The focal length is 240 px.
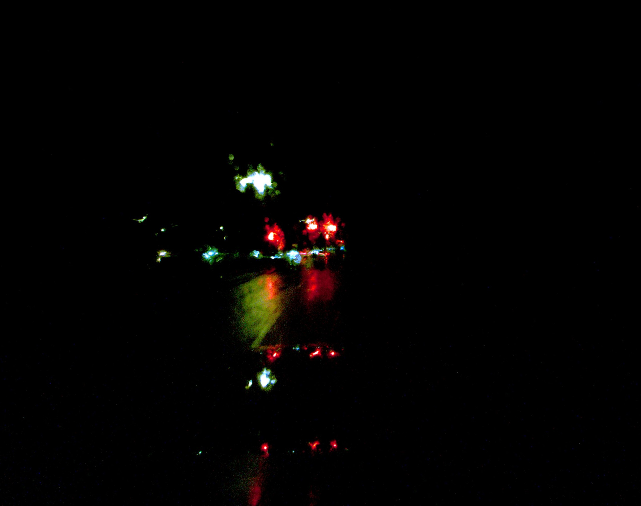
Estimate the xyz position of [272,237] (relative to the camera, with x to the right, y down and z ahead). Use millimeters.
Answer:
(-7602, -1960, 34699)

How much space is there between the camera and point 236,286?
10.4 meters

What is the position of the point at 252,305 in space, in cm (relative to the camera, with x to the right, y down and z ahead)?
(-204, 152, 677)

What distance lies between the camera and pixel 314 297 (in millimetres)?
7919

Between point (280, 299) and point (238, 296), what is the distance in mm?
1674

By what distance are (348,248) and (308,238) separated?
1321 centimetres

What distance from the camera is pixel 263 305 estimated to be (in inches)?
268

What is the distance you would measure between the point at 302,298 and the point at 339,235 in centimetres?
3943

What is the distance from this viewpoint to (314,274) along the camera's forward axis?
620 inches

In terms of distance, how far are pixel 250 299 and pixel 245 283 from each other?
4075mm

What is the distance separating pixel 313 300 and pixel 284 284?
13.1 ft

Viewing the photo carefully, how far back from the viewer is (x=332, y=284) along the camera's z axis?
1133 cm

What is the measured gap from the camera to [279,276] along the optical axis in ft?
47.6

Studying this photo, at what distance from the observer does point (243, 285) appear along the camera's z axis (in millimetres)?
10511

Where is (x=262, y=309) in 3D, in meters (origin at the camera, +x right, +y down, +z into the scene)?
(-1.66, 1.52, 6.39)

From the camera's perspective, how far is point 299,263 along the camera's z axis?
56186 millimetres

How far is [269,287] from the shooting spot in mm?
9908
